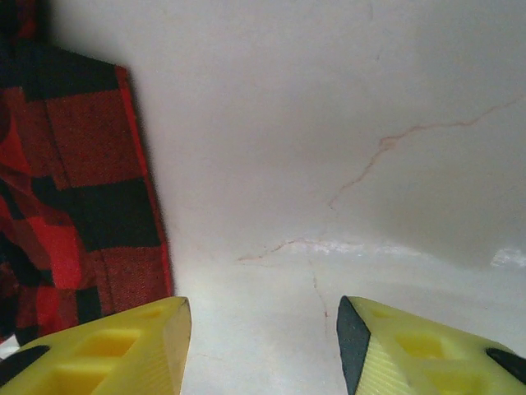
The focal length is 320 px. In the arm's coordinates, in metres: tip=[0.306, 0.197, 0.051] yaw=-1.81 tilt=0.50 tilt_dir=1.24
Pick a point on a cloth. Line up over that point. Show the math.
Cloth: at (85, 251)
Going straight down, the gripper lands at: (311, 251)
Error right in the image ≈ -0.122 m
Error up in the image ≈ -0.029 m
Image right, in the arm's axes = (cos(yaw), sin(yaw)) = (cos(-1.81), sin(-1.81)) = (-0.237, -0.972)
Image up, in the arm's axes = (-sin(yaw), cos(yaw)) = (0.972, -0.237)
Move = error right × image right + error up × image up = -0.122 × (-0.237, -0.972) + (-0.029) × (0.972, -0.237) = (0.001, 0.125) m
Target = tip + move = (0.306, 0.197) + (0.001, 0.125) = (0.307, 0.322) m
Length of the move = √(0.001² + 0.125²) = 0.125 m
Lined up already (within 0.02 m)? 0.125 ≥ 0.02, so no
